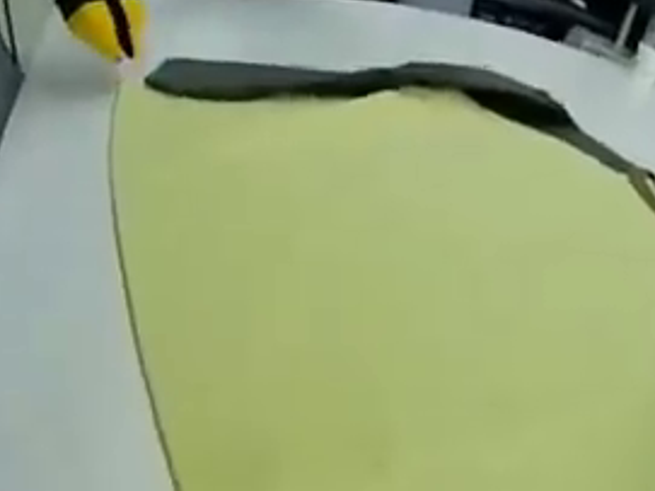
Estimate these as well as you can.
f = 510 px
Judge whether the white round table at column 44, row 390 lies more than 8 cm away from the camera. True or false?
True
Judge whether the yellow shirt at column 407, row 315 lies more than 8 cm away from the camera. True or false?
True
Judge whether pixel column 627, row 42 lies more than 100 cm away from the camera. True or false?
True
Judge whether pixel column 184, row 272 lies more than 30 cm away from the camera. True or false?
False
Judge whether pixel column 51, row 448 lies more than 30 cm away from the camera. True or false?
False
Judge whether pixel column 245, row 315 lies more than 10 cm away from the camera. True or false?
True
